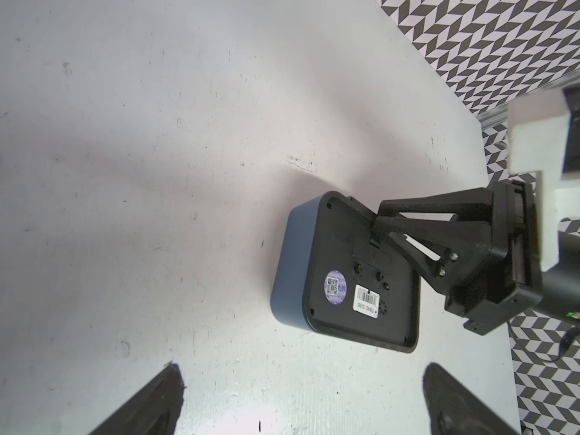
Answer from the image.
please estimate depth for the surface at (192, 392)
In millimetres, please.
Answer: approx. 149mm
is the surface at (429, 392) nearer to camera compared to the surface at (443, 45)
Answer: yes
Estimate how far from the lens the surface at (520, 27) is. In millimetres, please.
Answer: approx. 493mm
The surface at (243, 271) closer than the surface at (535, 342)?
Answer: yes
